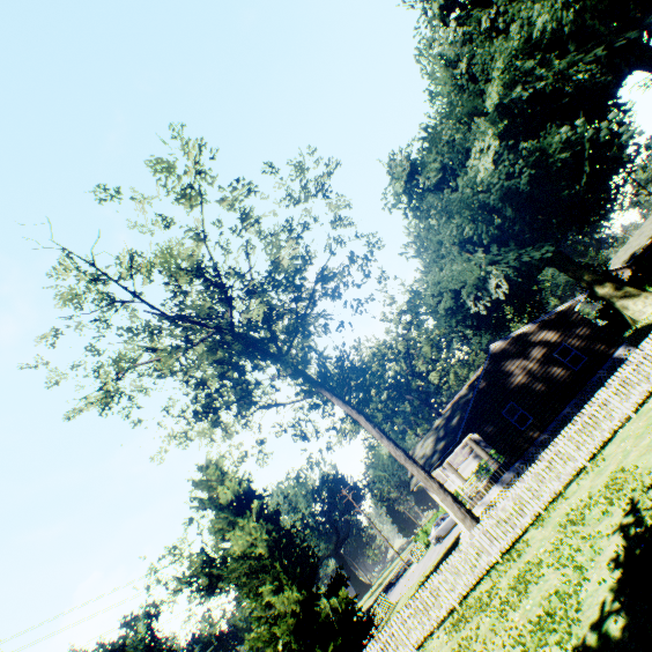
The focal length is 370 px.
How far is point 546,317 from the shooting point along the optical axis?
2332cm

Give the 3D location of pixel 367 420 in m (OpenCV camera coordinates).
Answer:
(2.13, 4.81, 19.01)

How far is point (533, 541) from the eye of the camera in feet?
41.7

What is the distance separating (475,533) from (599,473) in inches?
211

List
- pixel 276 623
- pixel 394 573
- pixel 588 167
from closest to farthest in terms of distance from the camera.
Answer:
pixel 276 623 < pixel 588 167 < pixel 394 573

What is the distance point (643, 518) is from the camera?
7634mm

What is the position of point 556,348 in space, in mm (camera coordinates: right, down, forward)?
(14827, 1424, 23120)

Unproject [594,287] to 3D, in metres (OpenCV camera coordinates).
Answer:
(23.12, -3.36, 30.67)

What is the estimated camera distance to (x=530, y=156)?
24724 millimetres

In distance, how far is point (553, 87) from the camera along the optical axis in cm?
2452

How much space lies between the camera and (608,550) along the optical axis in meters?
7.88

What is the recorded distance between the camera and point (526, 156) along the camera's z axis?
25.5m

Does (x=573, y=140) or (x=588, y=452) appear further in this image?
(x=573, y=140)

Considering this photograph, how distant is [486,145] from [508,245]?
29.7ft

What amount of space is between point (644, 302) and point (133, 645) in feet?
248

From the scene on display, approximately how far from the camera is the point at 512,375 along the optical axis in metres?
23.9

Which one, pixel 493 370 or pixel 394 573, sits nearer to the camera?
pixel 493 370

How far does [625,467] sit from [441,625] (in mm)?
9791

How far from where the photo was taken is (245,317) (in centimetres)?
1793

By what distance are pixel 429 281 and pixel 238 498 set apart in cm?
2436

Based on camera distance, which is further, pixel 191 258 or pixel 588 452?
pixel 191 258

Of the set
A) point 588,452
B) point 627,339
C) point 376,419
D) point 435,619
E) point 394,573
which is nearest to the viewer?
point 588,452

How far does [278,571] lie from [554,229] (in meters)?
29.5
